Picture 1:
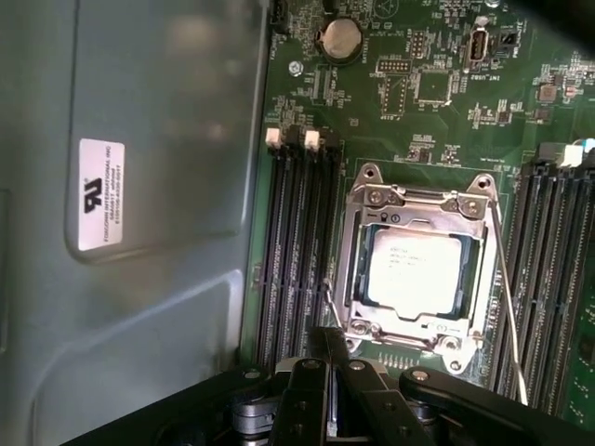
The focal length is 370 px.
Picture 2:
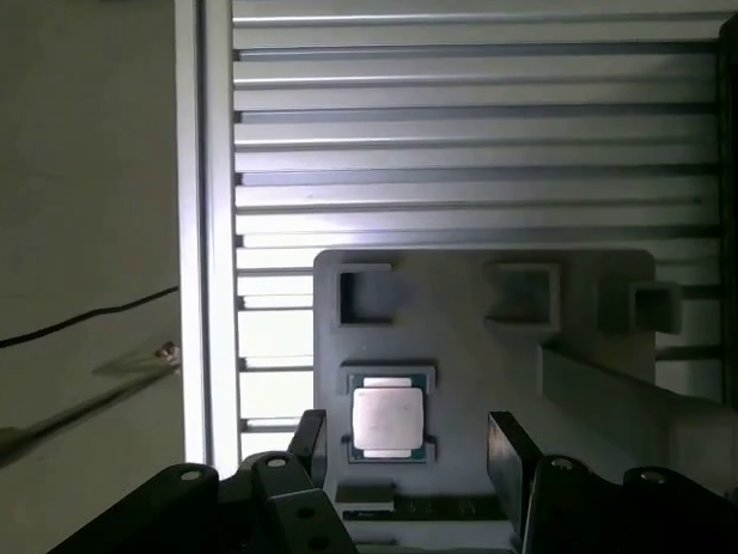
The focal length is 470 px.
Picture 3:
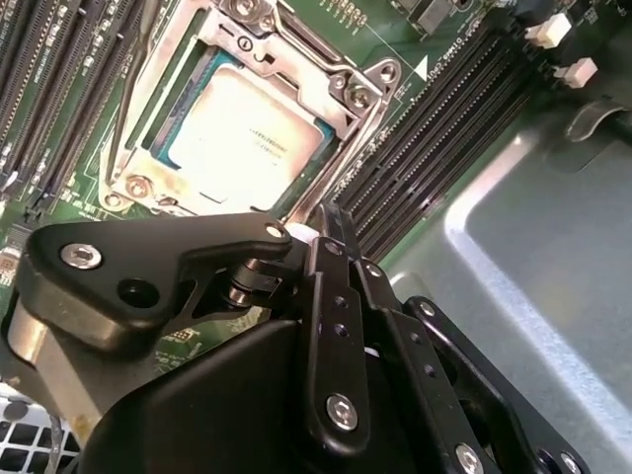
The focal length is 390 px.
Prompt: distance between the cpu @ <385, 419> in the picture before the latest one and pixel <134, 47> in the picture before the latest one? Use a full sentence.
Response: Measured in 3D, the distance from the cpu @ <385, 419> in the picture before the latest one to pixel <134, 47> in the picture before the latest one is 1175 millimetres.

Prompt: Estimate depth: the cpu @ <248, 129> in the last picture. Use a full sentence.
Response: The picture puts the cpu @ <248, 129> in the last picture at a depth of 130 millimetres.

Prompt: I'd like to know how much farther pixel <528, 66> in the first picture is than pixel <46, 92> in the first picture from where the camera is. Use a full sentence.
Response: Along the optical axis, pixel <528, 66> in the first picture lies beyond pixel <46, 92> in the first picture by 89 millimetres.

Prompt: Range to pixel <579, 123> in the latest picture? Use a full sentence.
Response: Pixel <579, 123> in the latest picture appears at a camera distance of 142 millimetres.

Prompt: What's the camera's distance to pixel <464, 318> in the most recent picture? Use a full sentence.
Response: Measured from the camera, pixel <464, 318> in the most recent picture is 149 millimetres away.

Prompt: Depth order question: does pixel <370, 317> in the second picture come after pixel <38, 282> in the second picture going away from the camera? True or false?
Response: false

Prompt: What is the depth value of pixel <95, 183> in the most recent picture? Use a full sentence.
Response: Along the camera's viewing axis, pixel <95, 183> in the most recent picture is 137 millimetres out.

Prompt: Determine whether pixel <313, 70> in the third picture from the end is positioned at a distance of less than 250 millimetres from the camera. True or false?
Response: true

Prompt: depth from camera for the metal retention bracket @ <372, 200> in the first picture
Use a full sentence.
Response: The range from the camera to the metal retention bracket @ <372, 200> in the first picture is 188 millimetres.

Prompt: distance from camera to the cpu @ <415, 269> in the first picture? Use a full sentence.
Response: The cpu @ <415, 269> in the first picture appears at a camera distance of 184 millimetres.

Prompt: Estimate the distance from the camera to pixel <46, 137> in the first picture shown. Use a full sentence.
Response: The z-distance from the camera to pixel <46, 137> in the first picture shown is 84 millimetres.

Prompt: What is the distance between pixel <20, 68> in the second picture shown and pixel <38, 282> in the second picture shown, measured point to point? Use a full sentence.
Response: The distance separating pixel <20, 68> in the second picture shown and pixel <38, 282> in the second picture shown is roughly 504 millimetres.

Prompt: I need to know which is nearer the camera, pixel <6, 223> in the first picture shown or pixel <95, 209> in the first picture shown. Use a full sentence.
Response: Of pixel <6, 223> in the first picture shown and pixel <95, 209> in the first picture shown, nearest the camera position is pixel <6, 223> in the first picture shown.

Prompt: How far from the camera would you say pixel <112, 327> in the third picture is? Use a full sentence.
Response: The camera depth at pixel <112, 327> in the third picture is 61 millimetres.

